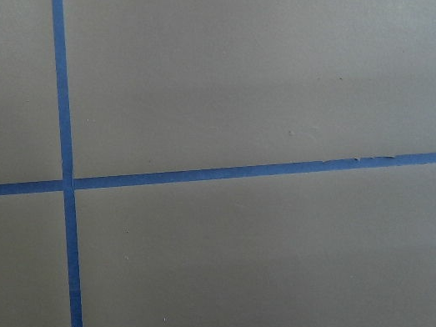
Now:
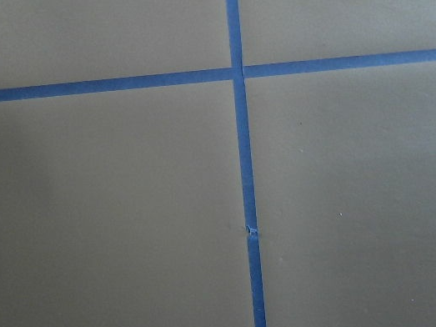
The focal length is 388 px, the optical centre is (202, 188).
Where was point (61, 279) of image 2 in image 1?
out of view
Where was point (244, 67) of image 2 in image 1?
[74, 179]
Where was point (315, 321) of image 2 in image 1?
out of view
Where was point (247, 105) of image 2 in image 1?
[76, 214]
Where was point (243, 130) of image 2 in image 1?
[72, 238]
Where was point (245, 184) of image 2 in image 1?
[72, 290]
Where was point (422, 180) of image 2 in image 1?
[242, 286]
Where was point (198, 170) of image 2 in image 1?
[26, 276]
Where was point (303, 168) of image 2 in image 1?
[129, 274]
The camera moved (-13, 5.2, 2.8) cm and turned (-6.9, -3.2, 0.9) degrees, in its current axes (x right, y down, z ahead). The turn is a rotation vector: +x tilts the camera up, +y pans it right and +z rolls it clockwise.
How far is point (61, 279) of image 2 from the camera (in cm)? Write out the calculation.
Match in image 1: out of view, so can't triangulate
Estimated depth ≈ 33.0 cm
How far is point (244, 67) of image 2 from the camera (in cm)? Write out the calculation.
Match in image 1: (74, 179)
Lens distortion: small
With the camera's turn undone = (74, 179) rotated by (6.9, 3.2, -0.9) degrees = (96, 134)
Disparity in x = 96 - 244 = -148 px
Pixels from centre = 96 - 202 = -106 px
Depth = (focal length × move right - pixels from centre × move ahead) / disparity = (388 × (-13) - (-106) × 2.8) / (-148) = (-5044 - (-296.8)) / (-148) = -4747.2 / (-148) = 32.1 cm
